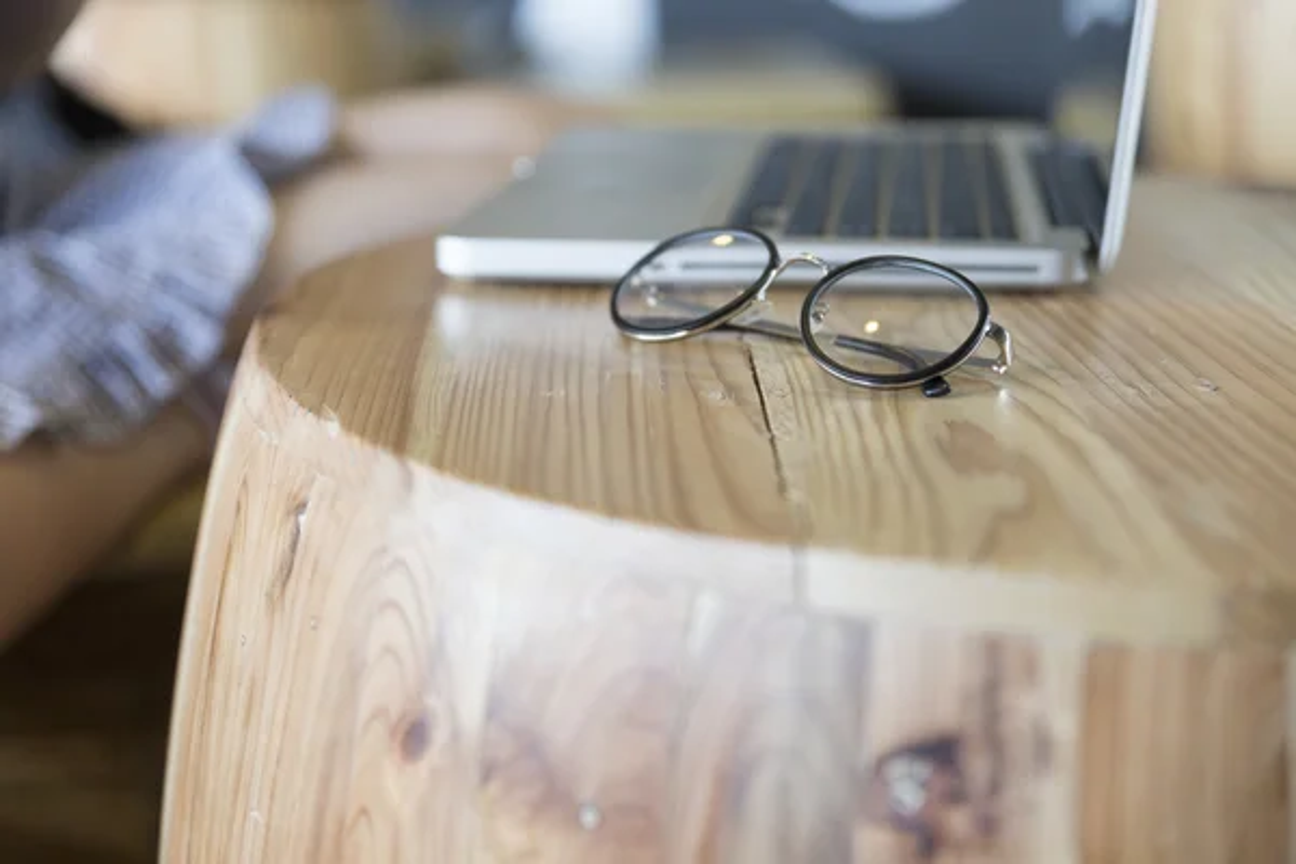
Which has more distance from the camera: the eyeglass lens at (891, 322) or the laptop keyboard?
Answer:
laptop keyboard
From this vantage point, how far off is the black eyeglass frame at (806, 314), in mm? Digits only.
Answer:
586
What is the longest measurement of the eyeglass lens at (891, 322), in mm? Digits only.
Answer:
51
